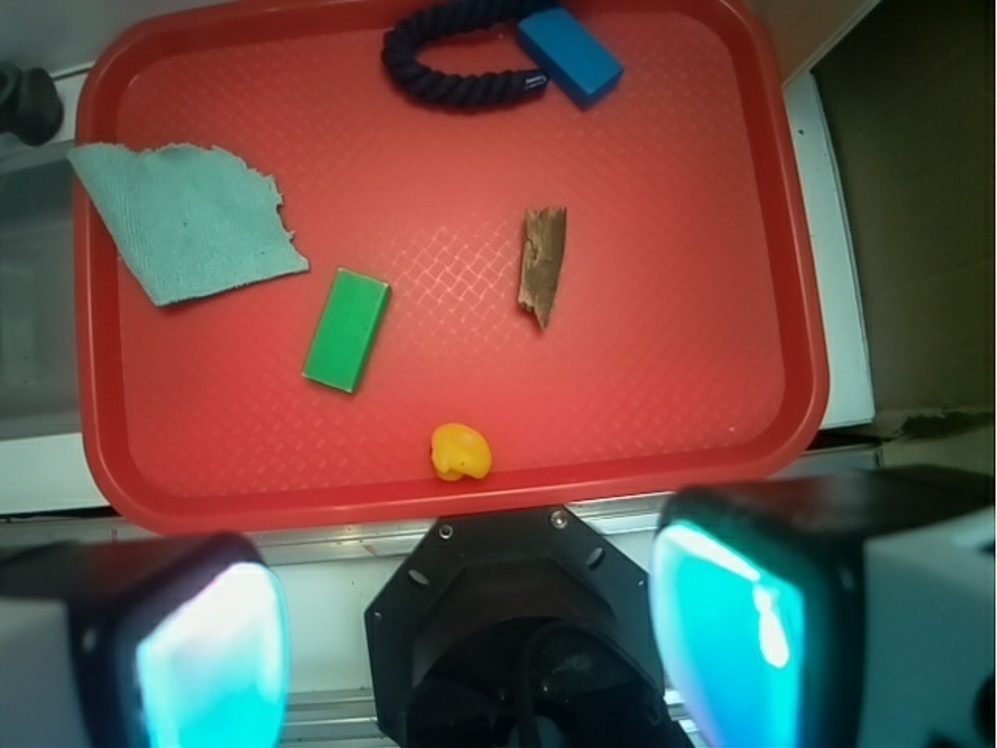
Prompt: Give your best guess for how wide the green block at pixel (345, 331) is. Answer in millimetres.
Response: ~30 millimetres.

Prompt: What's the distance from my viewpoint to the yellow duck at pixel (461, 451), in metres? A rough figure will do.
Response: ~0.26 metres.

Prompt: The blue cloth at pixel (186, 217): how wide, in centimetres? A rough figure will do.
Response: ~9 centimetres.

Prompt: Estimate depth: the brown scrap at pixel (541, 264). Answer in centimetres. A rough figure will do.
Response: ~27 centimetres.

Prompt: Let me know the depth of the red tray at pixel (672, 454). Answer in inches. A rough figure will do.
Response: ~11 inches.

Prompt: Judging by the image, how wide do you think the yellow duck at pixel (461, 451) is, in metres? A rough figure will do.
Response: ~0.03 metres.

